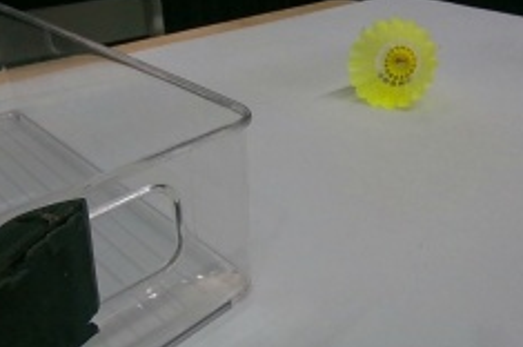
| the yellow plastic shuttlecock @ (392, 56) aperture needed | 2.5in |
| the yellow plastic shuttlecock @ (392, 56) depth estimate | 14.1in |
